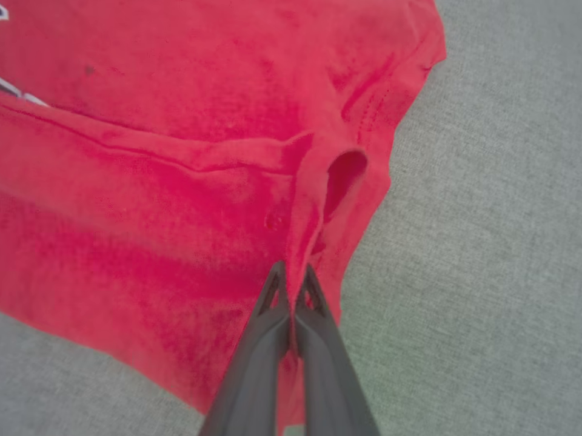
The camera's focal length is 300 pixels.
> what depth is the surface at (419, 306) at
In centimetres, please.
About 13.1 cm.
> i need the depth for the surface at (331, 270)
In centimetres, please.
I'd say 12.7 cm.
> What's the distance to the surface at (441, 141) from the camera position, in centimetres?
The surface at (441, 141) sits about 14.9 cm away.
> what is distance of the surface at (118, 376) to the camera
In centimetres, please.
The camera is 12.1 cm from the surface at (118, 376).
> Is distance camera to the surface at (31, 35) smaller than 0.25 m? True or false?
true
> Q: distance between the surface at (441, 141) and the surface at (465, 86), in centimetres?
approx 3.9 cm
